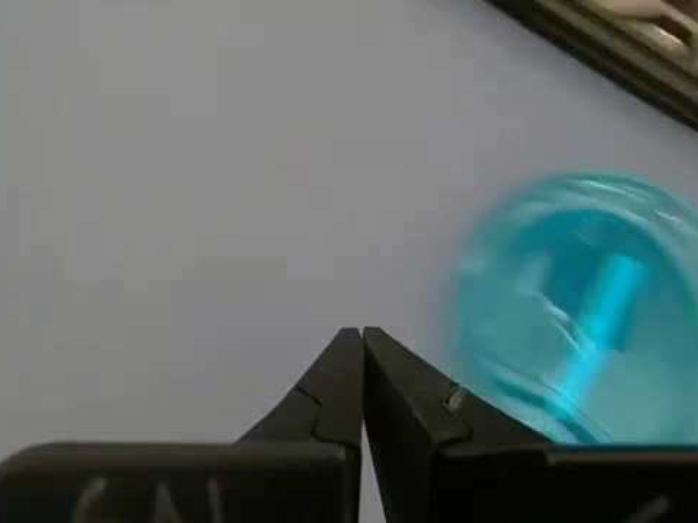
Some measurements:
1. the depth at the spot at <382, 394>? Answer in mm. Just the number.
84
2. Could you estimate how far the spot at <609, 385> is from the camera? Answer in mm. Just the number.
242
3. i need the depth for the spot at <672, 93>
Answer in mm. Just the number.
273
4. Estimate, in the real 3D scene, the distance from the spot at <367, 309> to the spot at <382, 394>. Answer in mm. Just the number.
150
